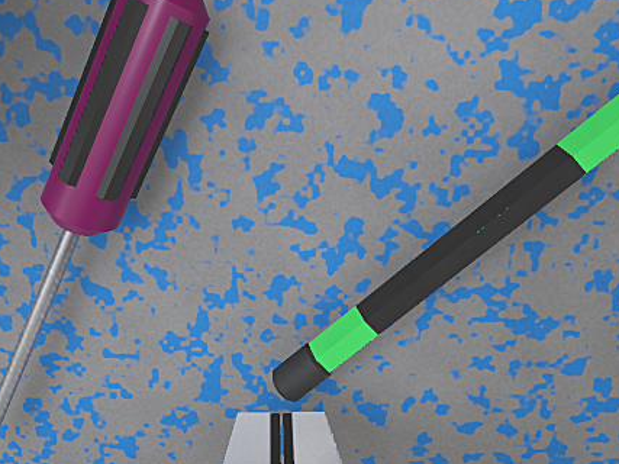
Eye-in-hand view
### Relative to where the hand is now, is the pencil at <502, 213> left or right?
Right

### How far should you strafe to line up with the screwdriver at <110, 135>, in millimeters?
30 millimeters left

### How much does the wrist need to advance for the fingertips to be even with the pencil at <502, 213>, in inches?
0.3 inches

